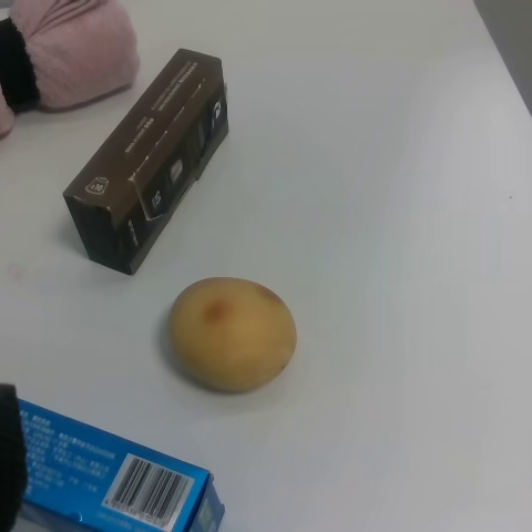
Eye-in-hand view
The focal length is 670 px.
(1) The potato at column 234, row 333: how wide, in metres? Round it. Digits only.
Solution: 0.08
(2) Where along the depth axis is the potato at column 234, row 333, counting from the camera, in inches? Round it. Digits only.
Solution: 14
